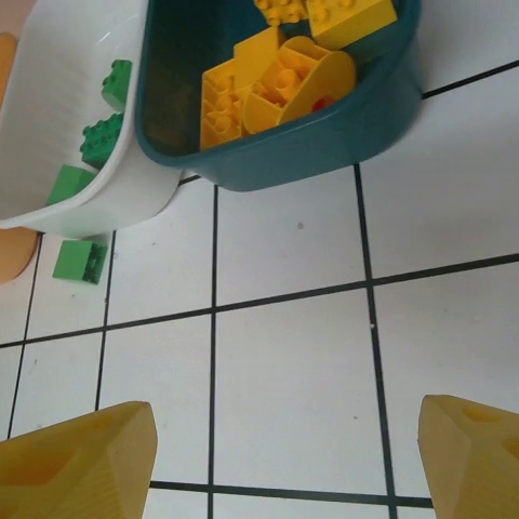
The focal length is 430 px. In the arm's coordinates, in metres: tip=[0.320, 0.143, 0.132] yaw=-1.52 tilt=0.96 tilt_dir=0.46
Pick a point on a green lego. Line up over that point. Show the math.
Green lego: at (82, 258)
Going straight down, the gripper lands at: (418, 428)
Error right in the picture ≈ -0.227 m
Error up in the picture ≈ 0.125 m
Picture right, in the arm's axes = (cos(yaw), sin(yaw)) = (cos(-1.52), sin(-1.52)) = (0.051, -0.999)
Picture up, in the arm's axes = (-sin(yaw), cos(yaw)) = (0.999, 0.051)
Move = error right × picture right + error up × picture up = -0.227 × (0.051, -0.999) + 0.125 × (0.999, 0.051) = (0.113, 0.233) m
New position = tip + move = (0.320, 0.143) + (0.113, 0.233) = (0.433, 0.376) m
Length of the move = √(0.113² + 0.233²) = 0.259 m
Lined up to begin with (within 0.02 m)? 0.259 ≥ 0.02, so no
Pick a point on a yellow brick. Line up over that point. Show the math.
Yellow brick: at (338, 22)
Going straight down, the gripper lands at: (418, 428)
Error right in the picture ≈ -0.007 m
Error up in the picture ≈ 0.224 m
Picture right, in the arm's axes = (cos(yaw), sin(yaw)) = (cos(-1.52), sin(-1.52)) = (0.051, -0.999)
Picture up, in the arm's axes = (-sin(yaw), cos(yaw)) = (0.999, 0.051)
Move = error right × picture right + error up × picture up = -0.007 × (0.051, -0.999) + 0.224 × (0.999, 0.051) = (0.223, 0.018) m
New position = tip + move = (0.320, 0.143) + (0.223, 0.018) = (0.543, 0.161) m
Length of the move = √(0.223² + 0.018²) = 0.224 m
Lined up to begin with (within 0.02 m)? 0.224 ≥ 0.02, so no
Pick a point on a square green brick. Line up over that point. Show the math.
Square green brick: at (72, 178)
Going straight down, the gripper lands at: (418, 428)
Error right in the picture ≈ -0.223 m
Error up in the picture ≈ 0.183 m
Picture right, in the arm's axes = (cos(yaw), sin(yaw)) = (cos(-1.52), sin(-1.52)) = (0.051, -0.999)
Picture up, in the arm's axes = (-sin(yaw), cos(yaw)) = (0.999, 0.051)
Move = error right × picture right + error up × picture up = -0.223 × (0.051, -0.999) + 0.183 × (0.999, 0.051) = (0.171, 0.232) m
New position = tip + move = (0.320, 0.143) + (0.171, 0.232) = (0.491, 0.375) m
Length of the move = √(0.171² + 0.232²) = 0.288 m
Lined up to begin with (within 0.02 m)? 0.288 ≥ 0.02, so no
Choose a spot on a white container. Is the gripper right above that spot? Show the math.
White container: at (72, 38)
Going straight down, the gripper lands at: (418, 428)
Error right in the picture ≈ -0.261 m
Error up in the picture ≈ 0.350 m
Picture right, in the arm's axes = (cos(yaw), sin(yaw)) = (cos(-1.52), sin(-1.52)) = (0.051, -0.999)
Picture up, in the arm's axes = (-sin(yaw), cos(yaw)) = (0.999, 0.051)
Move = error right × picture right + error up × picture up = -0.261 × (0.051, -0.999) + 0.350 × (0.999, 0.051) = (0.336, 0.279) m
New position = tip + move = (0.320, 0.143) + (0.336, 0.279) = (0.656, 0.422) m
Length of the move = √(0.336² + 0.279²) = 0.437 m
Lined up (within 0.02 m)? 0.437 ≥ 0.02, so no
